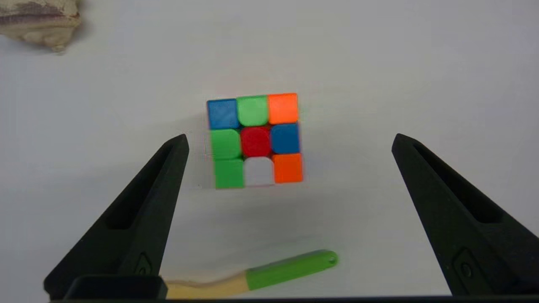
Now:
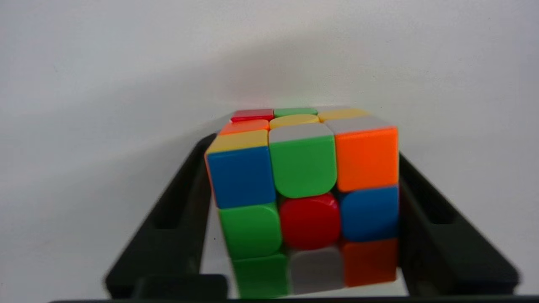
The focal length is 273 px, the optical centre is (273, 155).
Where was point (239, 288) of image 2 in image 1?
[216, 175]
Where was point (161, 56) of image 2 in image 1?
[189, 69]
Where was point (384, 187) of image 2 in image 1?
[291, 122]
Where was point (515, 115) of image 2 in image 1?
[396, 120]
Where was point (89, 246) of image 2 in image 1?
[120, 186]
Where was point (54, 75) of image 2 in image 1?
[127, 75]
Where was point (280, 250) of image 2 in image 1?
[240, 156]
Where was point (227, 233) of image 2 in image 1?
[213, 141]
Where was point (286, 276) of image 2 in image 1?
[241, 170]
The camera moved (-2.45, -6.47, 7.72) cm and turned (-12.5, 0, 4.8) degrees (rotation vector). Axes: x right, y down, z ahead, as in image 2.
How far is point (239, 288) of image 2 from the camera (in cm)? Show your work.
Same point in image 1: (216, 175)
Lens distortion: small
Corrected for the turn = (216, 175) rotated by (12.5, 0, -4.8) degrees = (215, 120)
Shift in y = 120 - 288 = -168 px
Pixels from centre = 120 - 155 = -35 px
Depth = (focal length * move down - pixels from centre * move ahead) / shift = (273 * (-6.47) - (-35) * 7.72) / (-168) = (-1766.31 - (-270.2)) / (-168) = -1496.11 / (-168) = 8.9 cm
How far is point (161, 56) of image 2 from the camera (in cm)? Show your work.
Same point in image 1: (189, 69)
Lens distortion: small
Corrected for the turn = (189, 69) rotated by (12.5, 0, -4.8) degrees = (171, 6)
Shift in y = 6 - 56 = -50 px
Pixels from centre = 6 - 155 = -149 px
Depth = (focal length * move down - pixels from centre * move ahead) / shift = (273 * (-6.47) - (-149) * 7.72) / (-50) = (-1766.31 - (-1150.28)) / (-50) = -616.03 / (-50) = 12.3 cm
